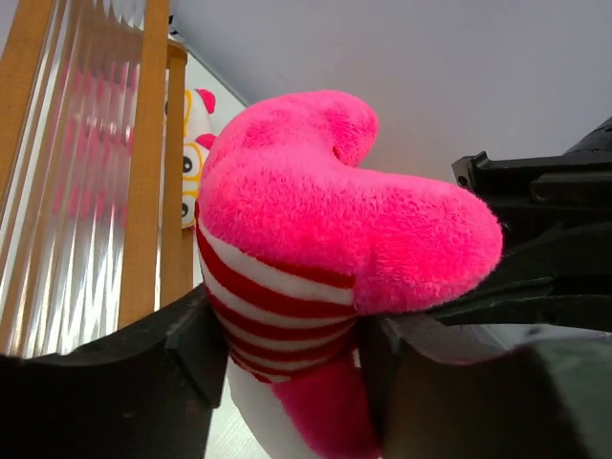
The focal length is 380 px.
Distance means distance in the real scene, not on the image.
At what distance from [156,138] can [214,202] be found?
21.8cm

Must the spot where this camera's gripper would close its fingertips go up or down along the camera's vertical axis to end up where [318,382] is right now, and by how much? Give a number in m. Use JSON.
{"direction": "down", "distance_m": 0.024}

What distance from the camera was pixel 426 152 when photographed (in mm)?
655

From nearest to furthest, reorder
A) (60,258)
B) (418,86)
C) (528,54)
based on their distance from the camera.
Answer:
(60,258) < (528,54) < (418,86)

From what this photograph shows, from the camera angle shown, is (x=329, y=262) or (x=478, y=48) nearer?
(x=329, y=262)

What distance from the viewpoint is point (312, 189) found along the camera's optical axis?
8.4 cm

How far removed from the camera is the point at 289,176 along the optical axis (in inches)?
3.35

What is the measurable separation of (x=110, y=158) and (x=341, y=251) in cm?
23.8

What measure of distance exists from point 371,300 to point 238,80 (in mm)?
784

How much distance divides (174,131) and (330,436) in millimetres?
419

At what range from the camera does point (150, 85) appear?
29.2 cm

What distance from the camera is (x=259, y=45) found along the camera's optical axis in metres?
0.70

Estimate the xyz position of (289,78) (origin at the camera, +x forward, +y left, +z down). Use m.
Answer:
(0.711, 0.037, -0.298)

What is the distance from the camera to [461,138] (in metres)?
0.61

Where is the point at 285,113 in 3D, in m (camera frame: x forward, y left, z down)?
(0.104, 0.006, -0.034)

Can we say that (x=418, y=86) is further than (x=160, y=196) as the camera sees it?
Yes

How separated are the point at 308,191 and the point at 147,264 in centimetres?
18.3

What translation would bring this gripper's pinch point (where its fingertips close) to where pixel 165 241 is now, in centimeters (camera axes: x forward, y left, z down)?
(23.4, 14.1, -0.9)

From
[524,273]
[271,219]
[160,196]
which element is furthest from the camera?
[160,196]

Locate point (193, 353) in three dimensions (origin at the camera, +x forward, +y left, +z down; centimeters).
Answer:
(6.9, 2.1, 2.2)

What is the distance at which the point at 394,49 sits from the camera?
0.58 meters

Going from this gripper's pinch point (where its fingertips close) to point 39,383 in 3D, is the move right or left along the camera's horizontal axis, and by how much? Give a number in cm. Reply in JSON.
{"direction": "left", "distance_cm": 1.7}

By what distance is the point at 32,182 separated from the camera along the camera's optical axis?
22.8 cm

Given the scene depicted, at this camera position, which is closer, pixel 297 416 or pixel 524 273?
pixel 297 416

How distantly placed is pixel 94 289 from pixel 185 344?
0.18m

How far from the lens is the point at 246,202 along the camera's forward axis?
0.08m

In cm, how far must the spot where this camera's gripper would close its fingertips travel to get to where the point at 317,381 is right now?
5.3
